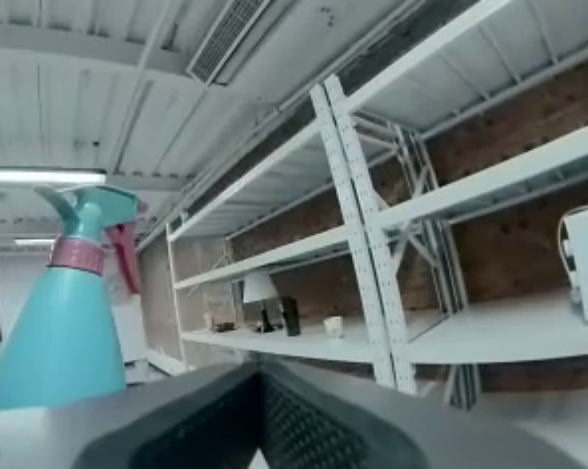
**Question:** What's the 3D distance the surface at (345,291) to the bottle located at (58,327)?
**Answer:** It comes to 191.2 centimeters.

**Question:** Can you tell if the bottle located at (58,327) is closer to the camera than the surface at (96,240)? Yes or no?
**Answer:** yes

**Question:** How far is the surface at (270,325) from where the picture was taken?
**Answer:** I'd estimate 180.1 centimeters.

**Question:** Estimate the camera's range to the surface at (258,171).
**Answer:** The depth is 144.7 centimeters.

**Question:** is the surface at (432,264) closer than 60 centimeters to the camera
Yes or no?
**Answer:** no

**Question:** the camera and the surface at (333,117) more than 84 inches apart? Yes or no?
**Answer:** no

